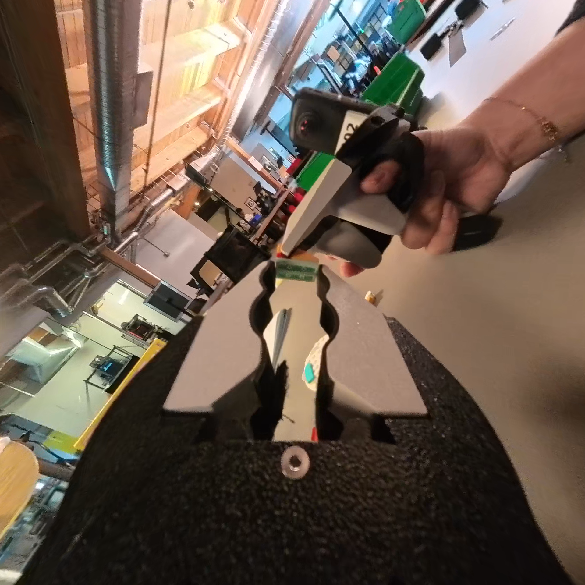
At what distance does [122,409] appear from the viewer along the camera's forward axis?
0.206 ft

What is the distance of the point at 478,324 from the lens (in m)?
0.147

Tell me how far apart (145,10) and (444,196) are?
4.984 m

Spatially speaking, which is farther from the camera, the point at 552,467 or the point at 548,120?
the point at 548,120

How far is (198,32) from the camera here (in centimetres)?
421.0

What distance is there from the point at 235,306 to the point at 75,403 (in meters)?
6.829

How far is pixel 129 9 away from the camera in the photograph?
198.9 cm

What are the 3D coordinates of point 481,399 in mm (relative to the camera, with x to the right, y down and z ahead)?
(95, 54, 124)

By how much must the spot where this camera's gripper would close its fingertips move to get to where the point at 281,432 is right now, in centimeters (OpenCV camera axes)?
(-1.0, 14.8, 8.1)

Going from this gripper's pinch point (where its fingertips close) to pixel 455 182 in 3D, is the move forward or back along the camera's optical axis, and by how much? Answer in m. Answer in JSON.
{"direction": "forward", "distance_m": 0.027}

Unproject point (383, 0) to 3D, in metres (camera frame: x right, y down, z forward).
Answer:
(1.520, -4.861, 4.089)

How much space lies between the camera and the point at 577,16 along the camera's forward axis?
151mm

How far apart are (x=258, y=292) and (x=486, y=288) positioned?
0.484 ft

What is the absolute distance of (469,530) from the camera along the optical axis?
41mm

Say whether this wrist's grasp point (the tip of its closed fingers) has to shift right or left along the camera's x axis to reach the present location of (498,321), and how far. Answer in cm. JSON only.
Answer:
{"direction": "right", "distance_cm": 11.7}

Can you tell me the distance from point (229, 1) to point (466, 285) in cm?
688.9

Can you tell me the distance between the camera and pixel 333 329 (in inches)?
3.64

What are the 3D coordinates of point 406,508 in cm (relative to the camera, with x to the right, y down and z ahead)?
(2.0, 3.9, 4.4)

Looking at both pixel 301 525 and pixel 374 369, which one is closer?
pixel 301 525

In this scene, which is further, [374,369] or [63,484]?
[63,484]

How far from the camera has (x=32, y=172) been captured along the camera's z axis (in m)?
3.256

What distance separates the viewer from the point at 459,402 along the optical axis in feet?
0.215

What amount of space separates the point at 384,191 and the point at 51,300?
562.2cm

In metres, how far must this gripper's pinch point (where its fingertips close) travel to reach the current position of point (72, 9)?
4.212

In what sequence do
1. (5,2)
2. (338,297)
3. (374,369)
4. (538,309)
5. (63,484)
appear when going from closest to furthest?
(374,369), (338,297), (538,309), (5,2), (63,484)

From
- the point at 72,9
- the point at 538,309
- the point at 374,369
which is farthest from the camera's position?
the point at 72,9

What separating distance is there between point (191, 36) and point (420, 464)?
20.187 feet
